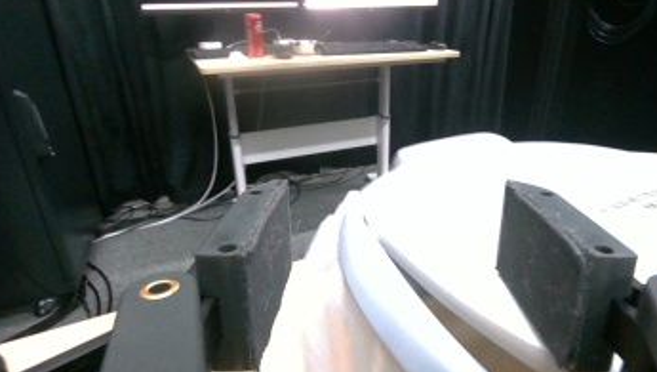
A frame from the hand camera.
Which is nearer to the camera, would you say: the surface at x=282, y=168 or the surface at x=214, y=115? The surface at x=214, y=115 is nearer the lens.
Which is nearer to the camera, would you say: the surface at x=69, y=371 or the surface at x=328, y=191? The surface at x=69, y=371 is nearer the lens.
Which is nearer to the camera, would you say: the surface at x=532, y=134 or the surface at x=617, y=254? The surface at x=617, y=254 is nearer the lens.
How far away does the surface at x=555, y=4 sit from the point where this was shot? Measure in m. Round it. Somewhere near 1.4 m.
Straight-line distance, the surface at x=282, y=168 to the surface at x=532, y=134? Measure in m. Round it. Around 1.2 m.
How far is the surface at x=328, y=191 located from the surface at x=69, y=371? Measure in m. Round it. 2.0 m or so.
